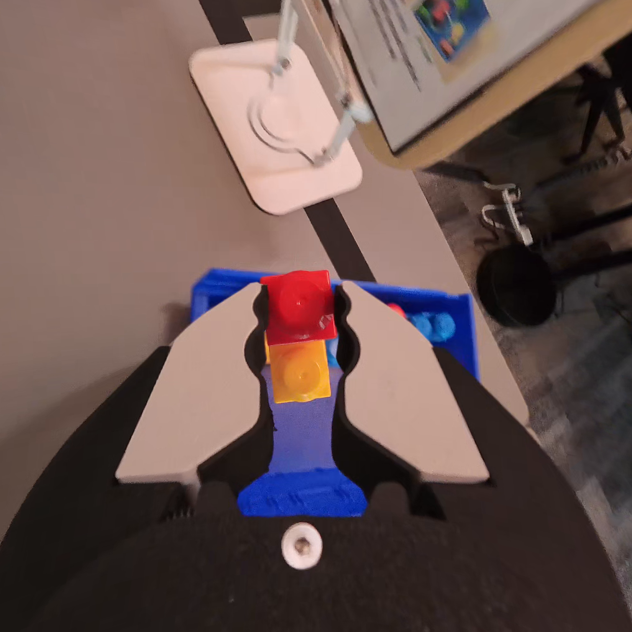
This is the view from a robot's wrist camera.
<question>Depth ordering question: the spot at pixel x=22, y=589 in front of the spot at pixel x=175, y=118 relative to the camera?</question>
<answer>Yes</answer>
<question>Distance from the spot at pixel x=22, y=589 to the spot at pixel x=175, y=118 in cm?</question>
<answer>45.5 cm</answer>
<question>What depth does the camera see the spot at pixel x=601, y=326 at in cm?</question>
<answer>175.6 cm</answer>
<question>How far back from the lens is the spot at pixel x=208, y=156 in cm?</question>
<answer>39.7 cm</answer>
